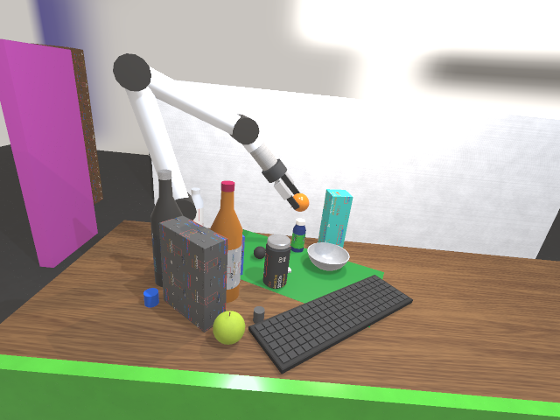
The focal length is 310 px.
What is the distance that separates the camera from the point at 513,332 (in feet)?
2.50

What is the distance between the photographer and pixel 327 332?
2.236ft

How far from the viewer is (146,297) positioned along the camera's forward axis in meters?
0.71

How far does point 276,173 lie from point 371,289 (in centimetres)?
45.5

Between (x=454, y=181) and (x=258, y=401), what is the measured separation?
1.30m

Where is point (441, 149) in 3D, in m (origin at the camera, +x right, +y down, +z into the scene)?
(0.684, -0.258, 1.294)

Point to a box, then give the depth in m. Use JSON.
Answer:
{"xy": [193, 270], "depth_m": 0.627}

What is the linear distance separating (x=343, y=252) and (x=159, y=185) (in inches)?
22.92

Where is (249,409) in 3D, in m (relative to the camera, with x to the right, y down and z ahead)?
(-0.039, 0.259, 0.397)

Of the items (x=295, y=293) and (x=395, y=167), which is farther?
(x=395, y=167)

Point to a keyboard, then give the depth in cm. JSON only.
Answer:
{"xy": [326, 321], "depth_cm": 70.8}

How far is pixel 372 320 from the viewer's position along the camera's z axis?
0.73 metres

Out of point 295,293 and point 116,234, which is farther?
point 116,234

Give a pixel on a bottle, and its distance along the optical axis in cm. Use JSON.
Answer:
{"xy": [298, 235], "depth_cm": 99.6}

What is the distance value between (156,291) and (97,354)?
0.17 meters

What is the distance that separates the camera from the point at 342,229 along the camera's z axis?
39.41 inches

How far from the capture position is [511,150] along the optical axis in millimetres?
1289

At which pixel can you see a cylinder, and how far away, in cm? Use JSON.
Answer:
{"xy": [151, 297], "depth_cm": 71.0}

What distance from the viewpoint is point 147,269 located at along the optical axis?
853 millimetres

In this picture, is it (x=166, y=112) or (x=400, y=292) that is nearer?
(x=400, y=292)

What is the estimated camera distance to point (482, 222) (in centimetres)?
141.8
